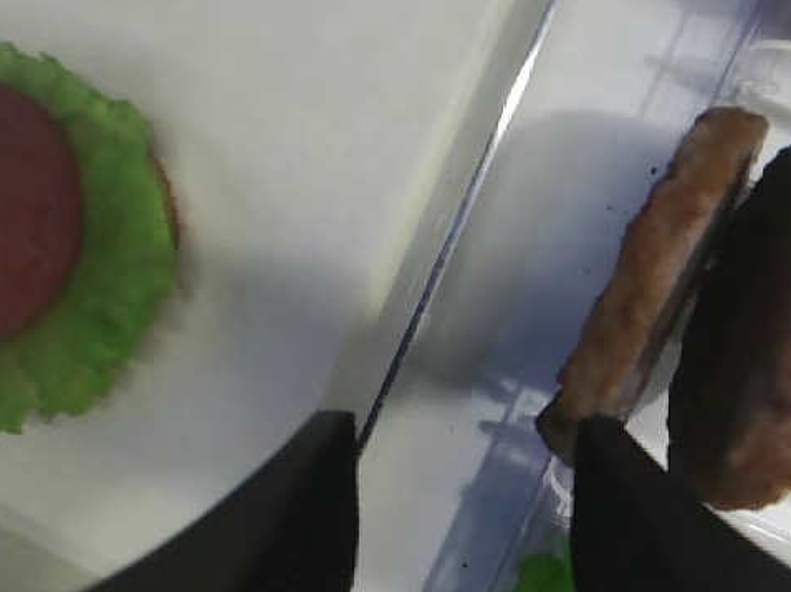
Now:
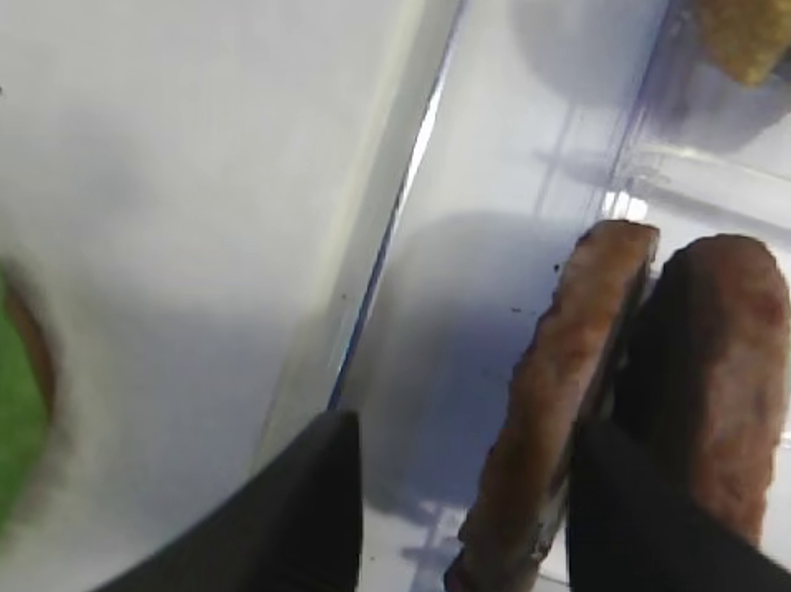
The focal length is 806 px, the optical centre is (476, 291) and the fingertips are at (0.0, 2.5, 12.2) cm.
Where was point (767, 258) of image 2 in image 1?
out of view
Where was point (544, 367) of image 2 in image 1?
[658, 224]
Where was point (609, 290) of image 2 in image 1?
[724, 162]
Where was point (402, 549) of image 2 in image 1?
[480, 422]
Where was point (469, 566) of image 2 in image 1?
[563, 408]
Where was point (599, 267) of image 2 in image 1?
[716, 141]
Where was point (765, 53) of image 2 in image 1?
out of view
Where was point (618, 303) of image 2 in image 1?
[731, 174]
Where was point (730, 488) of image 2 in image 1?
out of view
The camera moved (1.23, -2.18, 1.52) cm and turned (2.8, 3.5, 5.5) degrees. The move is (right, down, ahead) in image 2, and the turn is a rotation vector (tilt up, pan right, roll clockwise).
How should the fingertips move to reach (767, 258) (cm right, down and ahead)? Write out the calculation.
Match in image 1: out of view, so can't triangulate
Depth by eye ≈ 16.0 cm
Right of the camera = (x − centre x) × depth / focal length = (767 − 476) × 16.0 / 806 = 5.8 cm
Down from the camera = (y − centre y) × depth / focal length = (258 − 291) × 16.0 / 806 = -0.7 cm
Offset = (right, down, depth) − fingertips = (5.8, -0.7, 16.0) − (0.0, 2.5, 12.2) = (5.8, -3.2, 3.8) cm
Between the fingers? no
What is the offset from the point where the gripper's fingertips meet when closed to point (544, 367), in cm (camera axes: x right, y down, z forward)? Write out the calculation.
Match in image 1: (658, 224)
Lens distortion: small
Without the rotation = (658, 224) rotated by (-2.8, -3.5, -5.5) degrees = (601, 250)
Disparity in y = 250 − 367 = -117 px
Pixels from centre = 250 − 291 = -41 px
Depth = (focal length × move down − pixels from centre × move ahead) / disparity = (806 × (-2.18) − (-41) × 1.52) / (-117) = (-1757.08 − (-62.32)) / (-117) = -1694.76 / (-117) = 14.5 cm
Right of the camera = (x − centre x) × depth / focal length = (544 − 476) × 14.5 / 806 = 1.2 cm
Down from the camera = (y − centre y) × depth / focal length = (367 − 291) × 14.5 / 806 = 1.4 cm
Offset = (right, down, depth) − fingertips = (1.2, 1.4, 14.5) − (0.0, 2.5, 12.2) = (1.2, -1.1, 2.3) cm
Between the fingers? no
